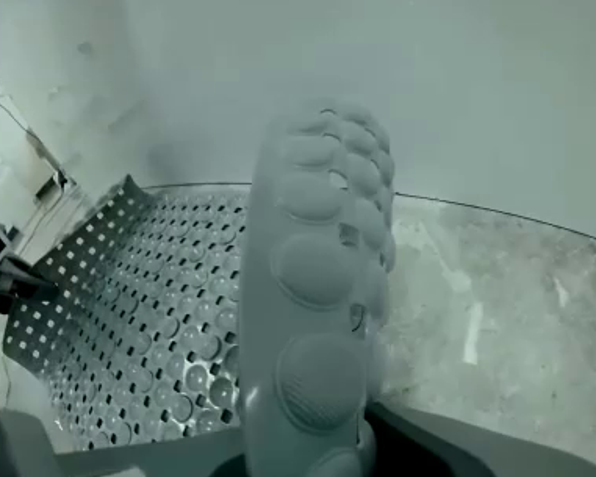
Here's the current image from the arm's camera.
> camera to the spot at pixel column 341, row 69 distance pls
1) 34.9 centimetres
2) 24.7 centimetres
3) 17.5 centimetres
3)
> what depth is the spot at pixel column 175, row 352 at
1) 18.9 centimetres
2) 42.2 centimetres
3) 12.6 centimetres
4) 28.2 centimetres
1)
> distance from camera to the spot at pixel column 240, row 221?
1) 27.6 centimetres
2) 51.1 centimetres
1)
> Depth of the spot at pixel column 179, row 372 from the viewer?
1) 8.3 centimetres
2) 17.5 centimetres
2)
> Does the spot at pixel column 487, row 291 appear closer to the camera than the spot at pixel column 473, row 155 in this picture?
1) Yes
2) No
1)
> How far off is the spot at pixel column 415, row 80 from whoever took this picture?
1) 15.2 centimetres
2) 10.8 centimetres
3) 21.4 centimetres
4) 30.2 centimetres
1)
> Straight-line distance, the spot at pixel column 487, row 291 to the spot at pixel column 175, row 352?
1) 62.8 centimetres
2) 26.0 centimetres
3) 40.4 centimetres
2)
